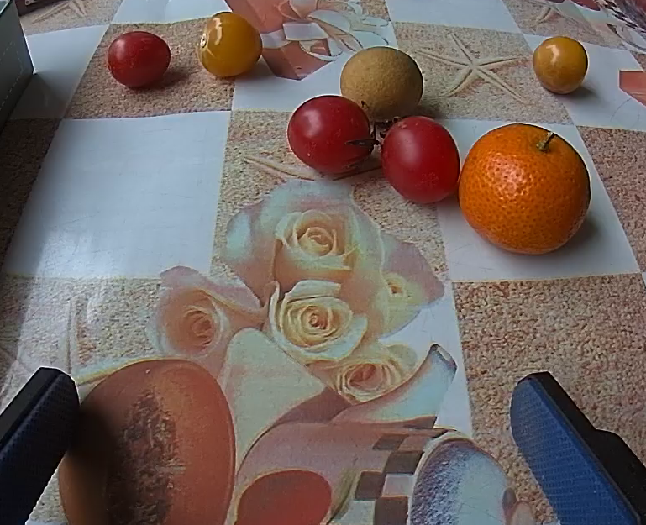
Does the spot at column 114, row 488 appear closer to the camera than the spot at column 26, row 303 in this picture?
=> yep
Which one is closer up, the spot at column 11, row 464 or the spot at column 235, row 301? Use a full sentence.
=> In the depth comparison of the spot at column 11, row 464 and the spot at column 235, row 301, the closer one is the spot at column 11, row 464.
What's the length of the vector from the spot at column 26, row 303 to the spot at column 11, row 464? Use a full sentence.
=> The vector from the spot at column 26, row 303 to the spot at column 11, row 464 has a length of 6.2 cm.
Guess how far the spot at column 248, row 476 is from the lens. Use a full sentence.
=> The distance between the lens and the spot at column 248, row 476 is 10.9 cm.
I need to know: is the spot at column 348, row 438 nearer the camera than the spot at column 468, row 186 is?
=> yep
what's the real distance the spot at column 468, row 186 to the spot at column 248, row 476
Use a full sentence.
=> Between the spot at column 468, row 186 and the spot at column 248, row 476, the distance is 9.3 cm.
